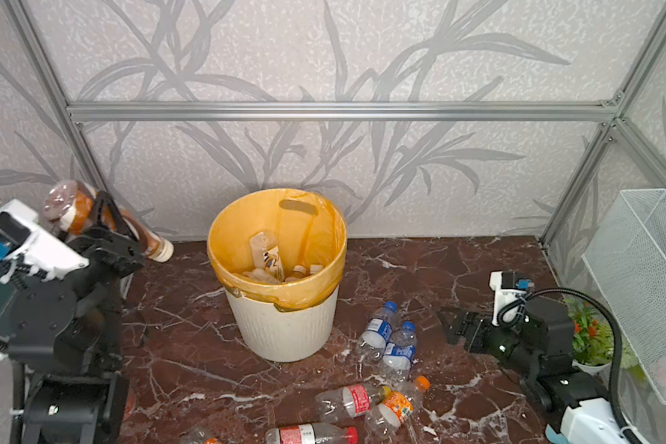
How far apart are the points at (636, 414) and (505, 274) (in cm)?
52.4
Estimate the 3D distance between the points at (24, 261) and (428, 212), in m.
0.991
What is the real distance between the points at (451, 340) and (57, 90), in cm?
91.6
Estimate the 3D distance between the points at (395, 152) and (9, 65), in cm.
80.1
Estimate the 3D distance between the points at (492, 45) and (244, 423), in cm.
90.7
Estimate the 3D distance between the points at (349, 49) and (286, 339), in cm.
59.8
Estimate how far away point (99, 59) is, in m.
0.890
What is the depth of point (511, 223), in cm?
123.9
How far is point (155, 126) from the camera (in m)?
1.007
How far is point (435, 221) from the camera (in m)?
1.236
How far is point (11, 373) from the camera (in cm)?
41.3
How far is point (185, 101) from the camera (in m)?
0.959
